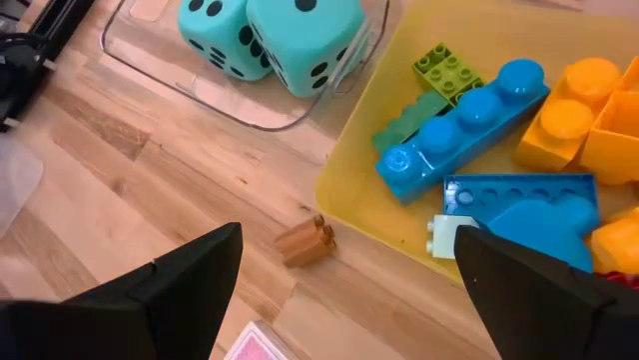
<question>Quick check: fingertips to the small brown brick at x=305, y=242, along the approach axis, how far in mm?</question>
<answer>134</answer>
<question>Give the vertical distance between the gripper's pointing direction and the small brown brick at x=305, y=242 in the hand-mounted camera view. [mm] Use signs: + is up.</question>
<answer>-82</answer>
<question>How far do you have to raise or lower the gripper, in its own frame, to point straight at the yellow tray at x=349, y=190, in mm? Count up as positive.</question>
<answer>-46</answer>
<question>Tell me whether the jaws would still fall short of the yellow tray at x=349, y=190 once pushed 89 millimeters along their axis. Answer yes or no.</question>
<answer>yes</answer>
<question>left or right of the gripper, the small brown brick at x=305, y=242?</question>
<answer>left</answer>
